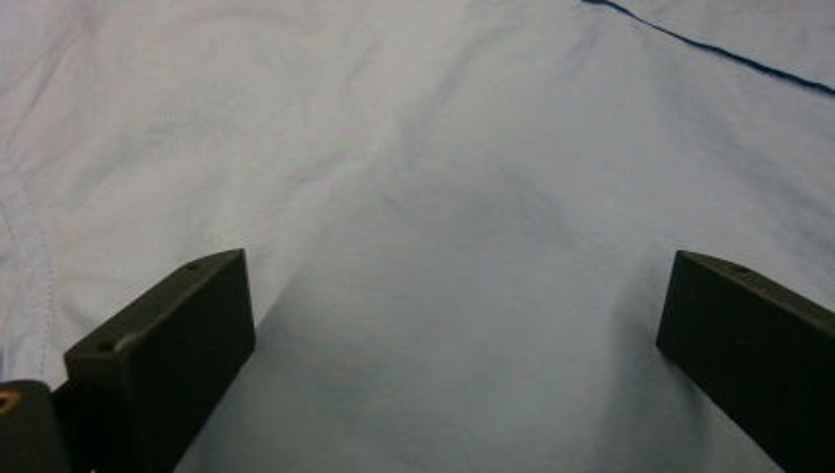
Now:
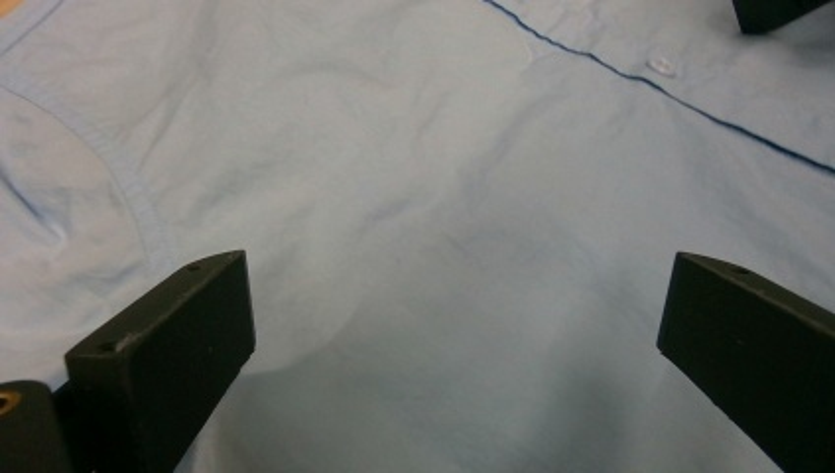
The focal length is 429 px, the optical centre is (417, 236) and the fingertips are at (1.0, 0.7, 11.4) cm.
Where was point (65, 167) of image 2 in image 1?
out of view
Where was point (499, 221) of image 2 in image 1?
[444, 174]
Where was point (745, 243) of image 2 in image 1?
[730, 178]
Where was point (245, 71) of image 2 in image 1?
[139, 22]
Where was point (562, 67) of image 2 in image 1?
out of view
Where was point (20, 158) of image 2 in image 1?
out of view
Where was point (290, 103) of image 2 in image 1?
[194, 55]
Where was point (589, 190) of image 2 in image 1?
[550, 130]
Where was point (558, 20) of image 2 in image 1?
out of view
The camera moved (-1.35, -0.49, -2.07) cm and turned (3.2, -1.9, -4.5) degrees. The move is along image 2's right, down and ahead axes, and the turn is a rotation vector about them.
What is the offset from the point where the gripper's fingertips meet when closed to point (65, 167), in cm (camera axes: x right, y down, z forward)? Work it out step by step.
Same point in image 1: out of view, so can't triangulate
Estimated depth ≈ 14.4 cm
Right of the camera = (x - centre x) · depth / focal length = (65 - 417) · 14.4 / 429 = -11.8 cm
Down from the camera = (y - centre y) · depth / focal length = (167 - 236) · 14.4 / 429 = -2.3 cm
From the fingertips = (right, down, depth) - fingertips = (-11.8, -2.3, 14.4) - (1.0, 0.7, 11.4) = (-12.8, -3.0, 3.0) cm
Is that point where the fingertips would close? no
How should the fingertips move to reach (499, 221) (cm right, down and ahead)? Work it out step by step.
Same point in image 1: (444, 174)
Lens distortion: small
Corrected for the turn = (444, 174) rotated by (-3.2, 1.9, 4.5) degrees = (462, 201)
Parallax in x = 462 - 499 = -37 px
Pixels from centre = 462 - 417 = 45 px
Depth = (focal length · move right - pixels from centre · move ahead) / parallax = (429 · (-1.35) - 45 · (-2.07)) / (-37) = (-579.15 - (-93.15)) / (-37) = -486 / (-37) = 13.1 cm
Right of the camera = (x - centre x) · depth / focal length = (499 - 417) · 13.1 / 429 = 2.5 cm
Down from the camera = (y - centre y) · depth / focal length = (221 - 236) · 13.1 / 429 = -0.5 cm
From the fingertips = (right, down, depth) - fingertips = (2.5, -0.5, 13.1) - (1.0, 0.7, 11.4) = (1.5, -1.2, 1.7) cm
Is that point where the fingertips would close? no
